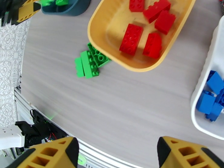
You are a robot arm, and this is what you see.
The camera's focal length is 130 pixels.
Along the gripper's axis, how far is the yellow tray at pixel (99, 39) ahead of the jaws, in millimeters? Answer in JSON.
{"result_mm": 221}

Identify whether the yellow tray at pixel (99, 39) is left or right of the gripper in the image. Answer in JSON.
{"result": "left"}

